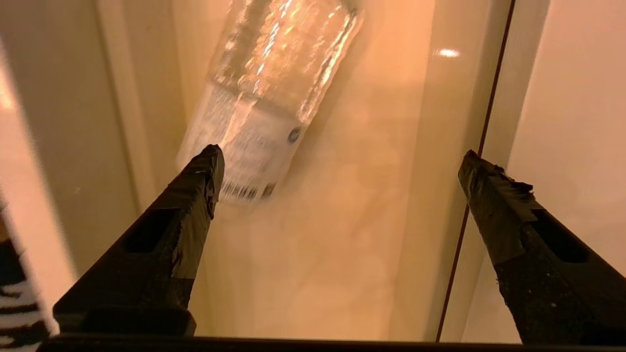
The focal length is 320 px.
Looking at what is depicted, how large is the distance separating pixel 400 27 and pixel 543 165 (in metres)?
0.141

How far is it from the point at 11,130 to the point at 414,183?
24.5 centimetres

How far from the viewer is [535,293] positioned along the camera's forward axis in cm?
7.6

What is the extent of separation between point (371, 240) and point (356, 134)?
102mm

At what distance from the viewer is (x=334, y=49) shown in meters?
0.191

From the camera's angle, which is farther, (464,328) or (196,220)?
(464,328)

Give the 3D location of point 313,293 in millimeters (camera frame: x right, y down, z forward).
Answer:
(-2, 114, 310)

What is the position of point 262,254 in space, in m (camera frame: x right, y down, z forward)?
(-0.048, 0.071, 0.292)

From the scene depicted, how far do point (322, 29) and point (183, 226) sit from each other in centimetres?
14.9

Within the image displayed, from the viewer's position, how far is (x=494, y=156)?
0.443ft

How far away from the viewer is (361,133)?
25.5 centimetres

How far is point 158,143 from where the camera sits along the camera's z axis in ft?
0.656

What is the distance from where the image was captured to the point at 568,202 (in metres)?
0.136

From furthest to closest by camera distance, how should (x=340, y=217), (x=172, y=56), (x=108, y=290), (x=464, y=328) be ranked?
(x=340, y=217)
(x=172, y=56)
(x=464, y=328)
(x=108, y=290)

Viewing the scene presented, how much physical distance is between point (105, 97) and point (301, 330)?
27.4 centimetres

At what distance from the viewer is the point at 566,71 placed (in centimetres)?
11.7

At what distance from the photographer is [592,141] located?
0.417ft

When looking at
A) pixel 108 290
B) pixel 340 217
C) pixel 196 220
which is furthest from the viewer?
pixel 340 217

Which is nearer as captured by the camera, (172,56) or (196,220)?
(196,220)

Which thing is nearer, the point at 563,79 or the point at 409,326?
the point at 563,79

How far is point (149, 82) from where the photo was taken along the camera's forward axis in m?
0.186

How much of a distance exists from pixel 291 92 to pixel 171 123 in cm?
8.9

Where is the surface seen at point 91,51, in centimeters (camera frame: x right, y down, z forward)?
(-10.7, -6.0, 14.7)
